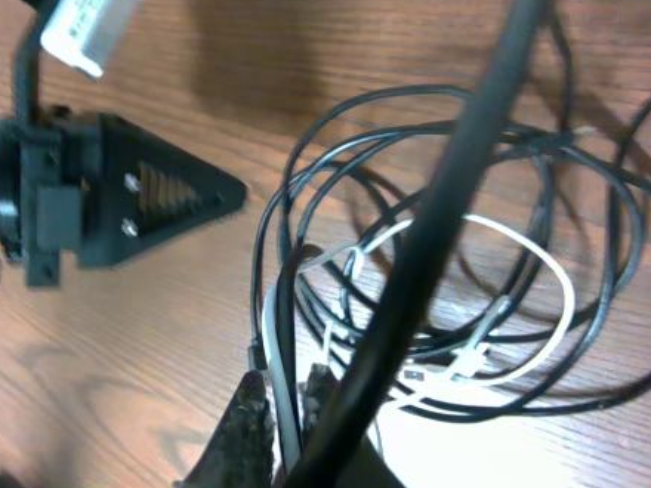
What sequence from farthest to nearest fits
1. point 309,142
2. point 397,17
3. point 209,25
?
point 209,25
point 309,142
point 397,17

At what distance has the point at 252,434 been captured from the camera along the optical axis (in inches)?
2.74

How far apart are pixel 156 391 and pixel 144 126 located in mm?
220

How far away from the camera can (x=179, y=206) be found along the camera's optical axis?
22.9 centimetres

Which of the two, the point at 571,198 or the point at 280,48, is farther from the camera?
the point at 280,48

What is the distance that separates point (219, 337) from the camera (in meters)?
0.36

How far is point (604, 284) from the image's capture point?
0.805 ft

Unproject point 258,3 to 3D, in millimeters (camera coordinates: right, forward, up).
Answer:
(-45, 316, 161)

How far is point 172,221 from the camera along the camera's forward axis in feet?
0.74

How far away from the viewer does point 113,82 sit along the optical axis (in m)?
0.38

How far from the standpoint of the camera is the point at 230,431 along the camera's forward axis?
2.72 inches

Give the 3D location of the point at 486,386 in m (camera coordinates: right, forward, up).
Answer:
(0.090, 0.279, -0.080)

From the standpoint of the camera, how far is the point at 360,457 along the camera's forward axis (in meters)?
0.06

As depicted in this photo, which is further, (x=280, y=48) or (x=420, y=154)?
(x=280, y=48)

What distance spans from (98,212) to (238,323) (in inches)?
6.76

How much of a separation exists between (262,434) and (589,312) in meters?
0.23

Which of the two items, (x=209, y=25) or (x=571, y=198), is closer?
(x=571, y=198)

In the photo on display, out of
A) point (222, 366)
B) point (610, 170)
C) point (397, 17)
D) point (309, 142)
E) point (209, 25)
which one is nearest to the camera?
point (610, 170)

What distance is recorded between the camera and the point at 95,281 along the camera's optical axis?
0.42 metres

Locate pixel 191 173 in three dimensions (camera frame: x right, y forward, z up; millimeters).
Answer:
(-64, 224, 33)

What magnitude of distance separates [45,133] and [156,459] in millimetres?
327

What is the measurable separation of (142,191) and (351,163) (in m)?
0.13

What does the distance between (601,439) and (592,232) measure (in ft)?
0.35
